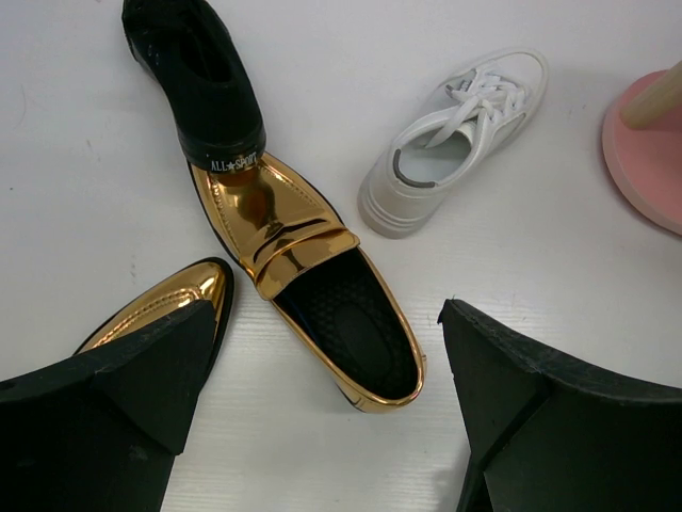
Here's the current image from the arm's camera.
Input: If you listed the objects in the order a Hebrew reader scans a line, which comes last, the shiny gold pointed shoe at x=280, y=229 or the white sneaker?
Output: The shiny gold pointed shoe.
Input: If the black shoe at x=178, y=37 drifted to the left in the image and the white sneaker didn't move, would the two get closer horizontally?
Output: No.
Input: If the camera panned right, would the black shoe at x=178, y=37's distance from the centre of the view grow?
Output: Yes.
